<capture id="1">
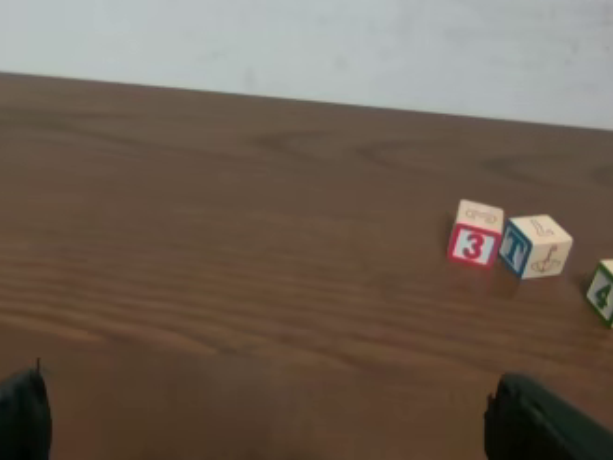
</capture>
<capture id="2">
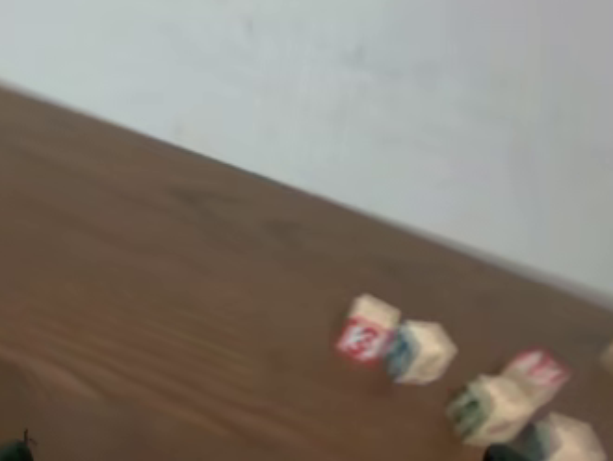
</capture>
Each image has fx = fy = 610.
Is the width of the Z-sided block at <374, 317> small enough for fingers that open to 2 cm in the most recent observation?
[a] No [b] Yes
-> [a] No
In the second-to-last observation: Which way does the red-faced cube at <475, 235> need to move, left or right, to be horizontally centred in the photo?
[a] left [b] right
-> [a] left
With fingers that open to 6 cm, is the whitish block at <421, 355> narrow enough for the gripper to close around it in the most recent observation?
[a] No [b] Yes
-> [b] Yes
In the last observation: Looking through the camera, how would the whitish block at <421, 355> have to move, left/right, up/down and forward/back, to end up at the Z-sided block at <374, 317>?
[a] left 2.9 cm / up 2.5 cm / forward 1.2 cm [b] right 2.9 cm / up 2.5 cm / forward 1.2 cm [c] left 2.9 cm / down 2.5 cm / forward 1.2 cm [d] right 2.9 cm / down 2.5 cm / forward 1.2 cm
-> [a] left 2.9 cm / up 2.5 cm / forward 1.2 cm
